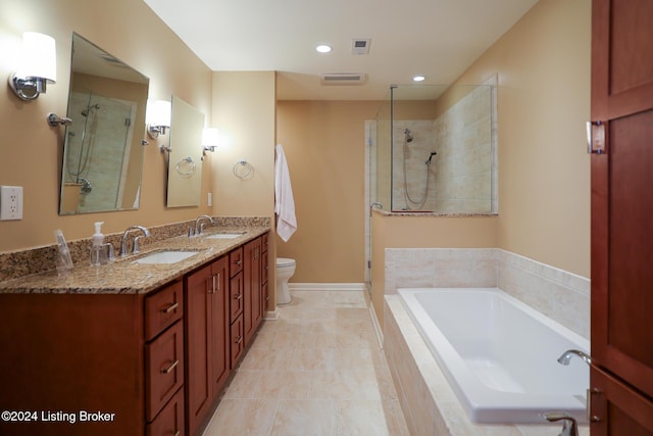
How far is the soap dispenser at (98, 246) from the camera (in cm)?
162.1
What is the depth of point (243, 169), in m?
3.404
